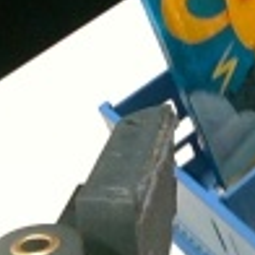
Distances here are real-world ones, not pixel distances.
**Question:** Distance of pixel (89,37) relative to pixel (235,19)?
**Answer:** about 9.2 inches

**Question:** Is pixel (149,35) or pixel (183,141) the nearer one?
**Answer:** pixel (183,141)

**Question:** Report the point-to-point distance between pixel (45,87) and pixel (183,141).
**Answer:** about 6.9 inches

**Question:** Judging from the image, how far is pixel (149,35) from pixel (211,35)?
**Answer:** about 8.0 inches

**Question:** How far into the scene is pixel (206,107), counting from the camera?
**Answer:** about 11.2 inches

